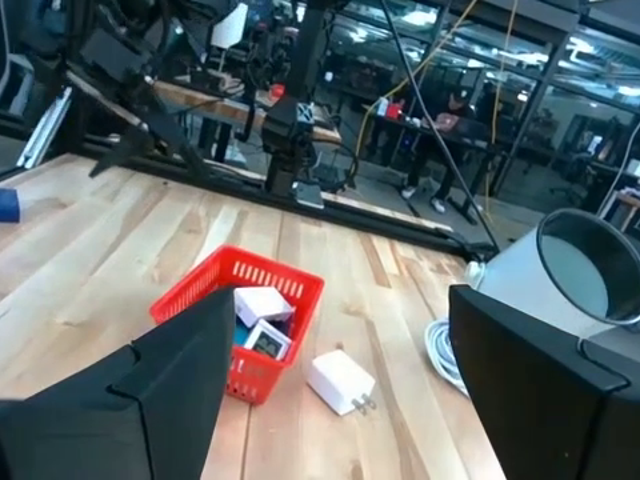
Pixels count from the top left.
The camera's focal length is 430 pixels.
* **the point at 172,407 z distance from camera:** 6.9 cm
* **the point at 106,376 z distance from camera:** 6.4 cm
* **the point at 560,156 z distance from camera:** 425.1 cm
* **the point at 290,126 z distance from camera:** 69.6 cm
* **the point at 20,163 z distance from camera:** 60.4 cm
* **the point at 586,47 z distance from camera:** 409.3 cm
